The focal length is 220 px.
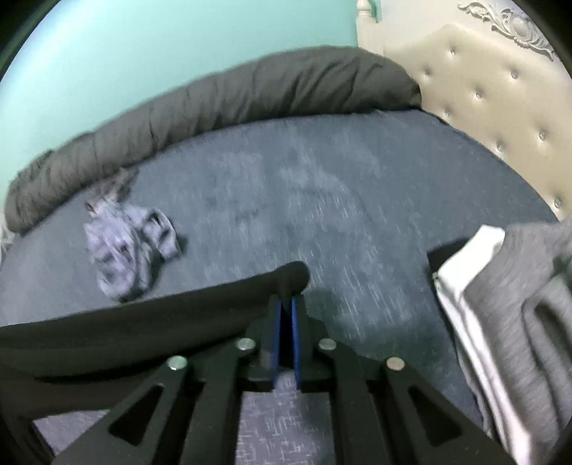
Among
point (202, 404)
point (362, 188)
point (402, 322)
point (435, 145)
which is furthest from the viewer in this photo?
point (435, 145)

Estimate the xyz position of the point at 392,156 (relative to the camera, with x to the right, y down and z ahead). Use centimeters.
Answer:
(20.6, -17.4, 36.7)

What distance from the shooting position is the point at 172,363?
62 mm

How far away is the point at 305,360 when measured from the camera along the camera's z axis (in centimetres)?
6.9

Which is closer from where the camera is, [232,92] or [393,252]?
[393,252]

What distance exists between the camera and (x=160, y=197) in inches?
14.97

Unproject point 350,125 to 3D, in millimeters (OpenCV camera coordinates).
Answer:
(160, -305, 476)

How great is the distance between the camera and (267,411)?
15.4 centimetres

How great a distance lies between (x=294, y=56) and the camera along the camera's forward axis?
447 mm

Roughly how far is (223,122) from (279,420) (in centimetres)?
60.4

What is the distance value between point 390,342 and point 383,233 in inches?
5.44

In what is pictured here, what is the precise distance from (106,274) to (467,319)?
15.93 inches

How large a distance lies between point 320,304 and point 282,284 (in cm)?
8.9

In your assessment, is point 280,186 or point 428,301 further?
point 280,186

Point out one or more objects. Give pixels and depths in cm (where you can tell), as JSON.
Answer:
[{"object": "black garment", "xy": [161, 322]}, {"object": "crumpled light grey garment", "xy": [125, 250], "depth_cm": 23.6}, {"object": "tufted headboard", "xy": [493, 104]}]

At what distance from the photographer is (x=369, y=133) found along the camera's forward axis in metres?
0.439

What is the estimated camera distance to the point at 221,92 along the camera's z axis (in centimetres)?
45.3

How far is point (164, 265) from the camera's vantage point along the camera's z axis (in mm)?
271
